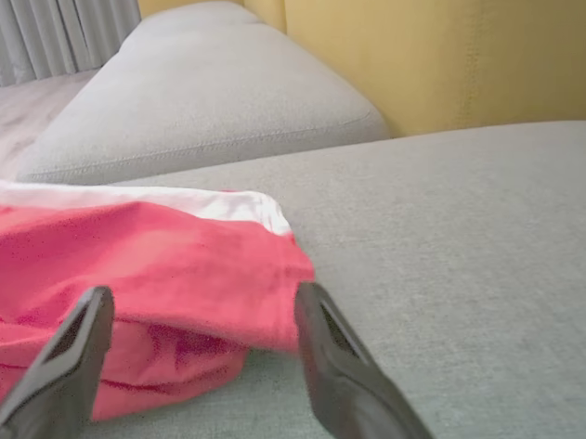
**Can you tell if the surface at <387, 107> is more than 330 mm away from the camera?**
yes

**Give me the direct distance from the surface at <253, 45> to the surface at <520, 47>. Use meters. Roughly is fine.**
0.62 m

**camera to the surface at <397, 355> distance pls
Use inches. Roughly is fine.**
8 in

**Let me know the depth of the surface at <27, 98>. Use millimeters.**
2720 mm

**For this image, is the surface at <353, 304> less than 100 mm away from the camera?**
no

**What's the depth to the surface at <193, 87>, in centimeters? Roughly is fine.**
77 cm

